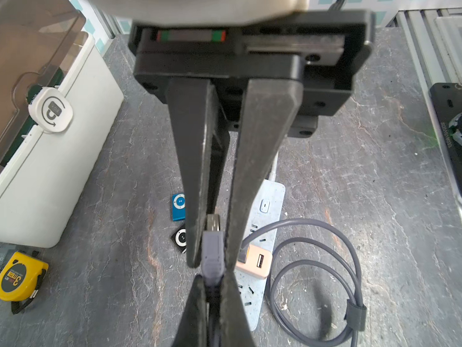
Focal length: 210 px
As seen in the frame, should the white power strip be carried up or down to reach the yellow tape measure?
Options: up | down
down
So the gripper opens to 3 cm. Is the yellow tape measure too wide for it?
Options: Yes | No
Yes
In the picture, would the plug be moved right or left to get to the yellow tape measure?
Options: right | left
left
Vertical direction only, in the image: which way is the plug from the white power strip, up or down?
Options: down | up
down
Relative position in the image: is the yellow tape measure right or left of the white power strip?
Options: right | left
left
